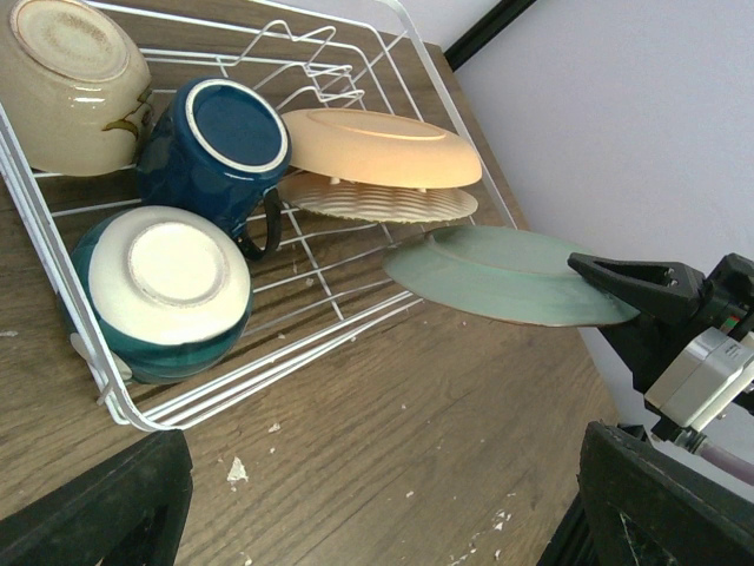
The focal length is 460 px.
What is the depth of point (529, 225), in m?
0.831
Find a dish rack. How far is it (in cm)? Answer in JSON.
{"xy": [338, 303], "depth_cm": 44.2}
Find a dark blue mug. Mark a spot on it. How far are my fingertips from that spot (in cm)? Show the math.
Where the fingertips would meet: pixel (384, 455), depth: about 9.5 cm
Dark blue mug: pixel (216, 156), depth: about 28.4 cm
Ahead = object depth - fingertip depth = 28.4 - 9.5 = 18.9 cm
Right of the fingertips: about -10.3 cm
Down from the fingertips: about -11.6 cm
Straight-line distance = sqrt(ahead^2 + right^2 + down^2) = sqrt(18.9^2 + (-10.3)^2 + (-11.6)^2) = 24.5 cm
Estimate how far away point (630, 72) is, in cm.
67.9
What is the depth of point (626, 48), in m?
0.675
